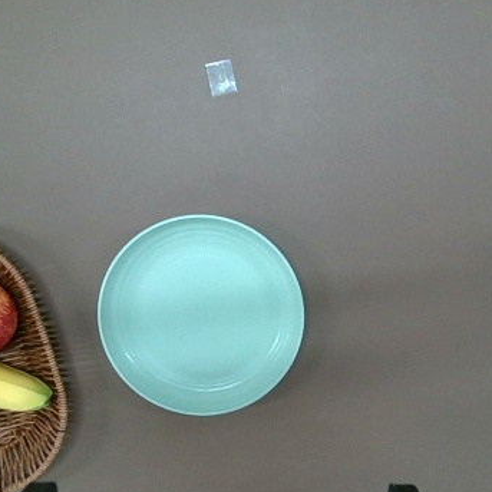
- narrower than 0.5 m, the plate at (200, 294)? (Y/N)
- Y
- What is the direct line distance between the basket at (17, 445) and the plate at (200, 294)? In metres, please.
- 0.244 m
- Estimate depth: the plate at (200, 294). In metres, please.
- 0.546 m
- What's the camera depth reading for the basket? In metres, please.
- 0.565 m
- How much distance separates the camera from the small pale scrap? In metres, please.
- 0.513 m
